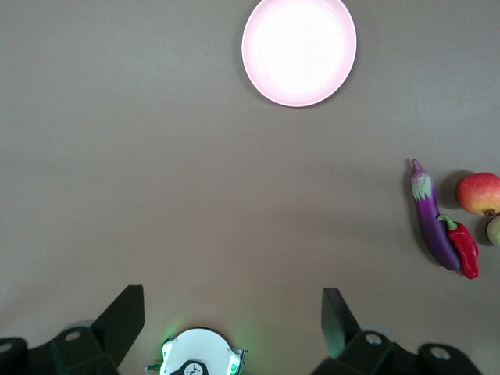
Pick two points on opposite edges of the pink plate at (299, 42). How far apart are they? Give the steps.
Real span: about 19.8 cm
Edge pixels: (242, 53), (355, 53)
Apparent span = 355 - 242 = 113 px
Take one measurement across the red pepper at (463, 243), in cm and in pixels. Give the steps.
Real span: about 3.8 cm
Edge pixels: (454, 247), (473, 239)
Apparent span = sqrt((473 - 454)^2 + (247 - 239)^2) = 21 px
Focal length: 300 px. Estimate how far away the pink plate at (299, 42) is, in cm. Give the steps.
Depth = focal length * real span / apparent span = 300 * 19.8 / 113 = 52.6 cm
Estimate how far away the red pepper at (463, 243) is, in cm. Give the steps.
Depth = focal length * real span / apparent span = 300 * 3.8 / 21 = 54.3 cm
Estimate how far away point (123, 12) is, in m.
0.55
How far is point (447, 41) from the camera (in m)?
0.53
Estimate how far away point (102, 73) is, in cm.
57.9
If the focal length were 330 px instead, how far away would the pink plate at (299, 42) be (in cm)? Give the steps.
Depth = focal length * real span / apparent span = 330 * 19.8 / 113 = 57.8 cm
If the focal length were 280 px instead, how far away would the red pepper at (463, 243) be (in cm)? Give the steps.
Depth = focal length * real span / apparent span = 280 * 3.8 / 21 = 50.7 cm
